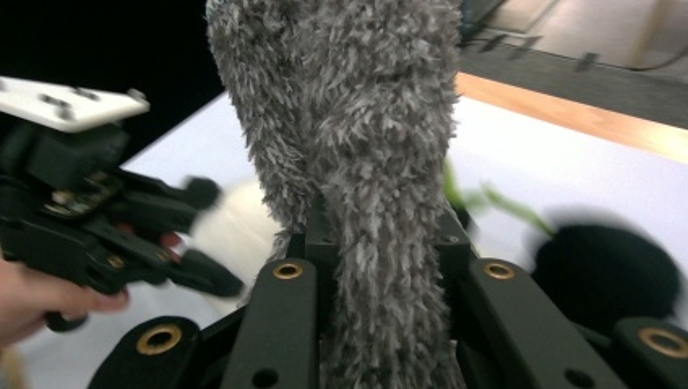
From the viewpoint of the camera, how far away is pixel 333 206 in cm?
8.0

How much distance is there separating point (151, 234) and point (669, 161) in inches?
16.79

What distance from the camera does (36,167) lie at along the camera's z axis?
0.18m

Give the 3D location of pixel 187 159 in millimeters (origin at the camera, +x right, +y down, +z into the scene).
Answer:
(-200, -44, 452)

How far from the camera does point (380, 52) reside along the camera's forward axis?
72 mm

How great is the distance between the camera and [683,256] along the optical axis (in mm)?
255

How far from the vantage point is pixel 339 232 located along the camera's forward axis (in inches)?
3.06

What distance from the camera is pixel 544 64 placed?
1427 millimetres

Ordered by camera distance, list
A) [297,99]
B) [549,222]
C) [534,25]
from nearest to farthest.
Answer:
[297,99] < [549,222] < [534,25]

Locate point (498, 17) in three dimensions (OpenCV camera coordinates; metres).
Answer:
(0.759, -0.866, 1.709)

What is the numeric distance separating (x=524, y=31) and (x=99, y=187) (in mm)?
1835

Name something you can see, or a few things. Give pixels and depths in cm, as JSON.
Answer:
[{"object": "grey cloth", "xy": [357, 122], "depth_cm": 7.3}]

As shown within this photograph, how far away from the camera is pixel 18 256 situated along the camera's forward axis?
0.588ft

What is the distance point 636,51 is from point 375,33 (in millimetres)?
1749

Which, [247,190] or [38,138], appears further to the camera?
[247,190]

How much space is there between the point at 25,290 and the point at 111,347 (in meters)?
0.15

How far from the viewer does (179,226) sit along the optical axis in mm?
238
